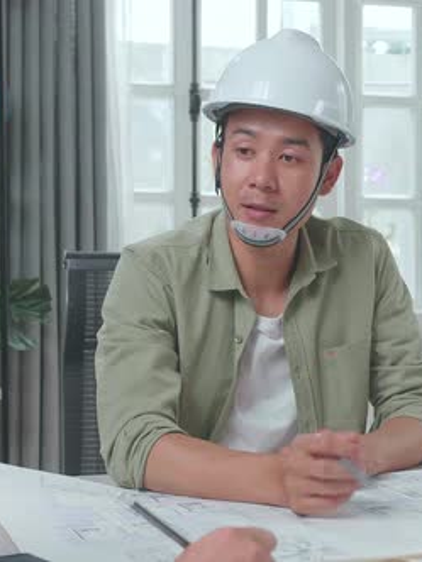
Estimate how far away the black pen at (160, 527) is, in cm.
107.2
